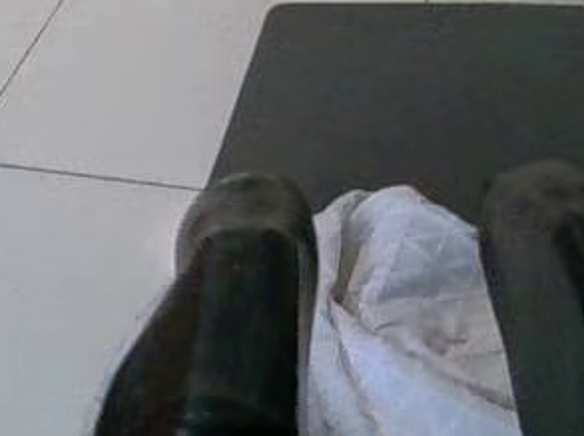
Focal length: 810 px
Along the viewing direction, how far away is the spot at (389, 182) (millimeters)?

~489 mm.

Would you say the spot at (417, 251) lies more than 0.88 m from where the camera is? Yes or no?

No.

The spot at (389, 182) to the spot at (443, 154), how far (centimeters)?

~3.9 cm.

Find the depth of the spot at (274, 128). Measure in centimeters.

~54.8 cm.

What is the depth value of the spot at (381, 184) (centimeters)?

~48.9 cm.

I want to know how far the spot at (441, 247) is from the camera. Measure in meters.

~0.432 m.

